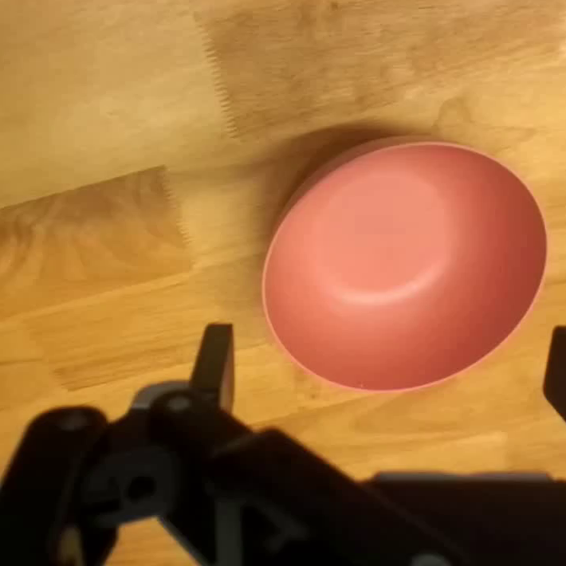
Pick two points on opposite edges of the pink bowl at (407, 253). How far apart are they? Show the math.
Real size: about 16.1 cm
Edge pixels: (404, 143), (404, 388)
Size in pixels = 388 - 143 = 245 px
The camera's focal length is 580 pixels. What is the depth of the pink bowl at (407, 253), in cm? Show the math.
Depth = focal length * real size / size in pixels = 580 * 16.1 / 245 = 38.1 cm
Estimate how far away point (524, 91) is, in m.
0.361
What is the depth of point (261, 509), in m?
0.087
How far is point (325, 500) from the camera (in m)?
0.082
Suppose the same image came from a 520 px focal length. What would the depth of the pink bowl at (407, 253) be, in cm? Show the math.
Depth = focal length * real size / size in pixels = 520 * 16.1 / 245 = 34.2 cm
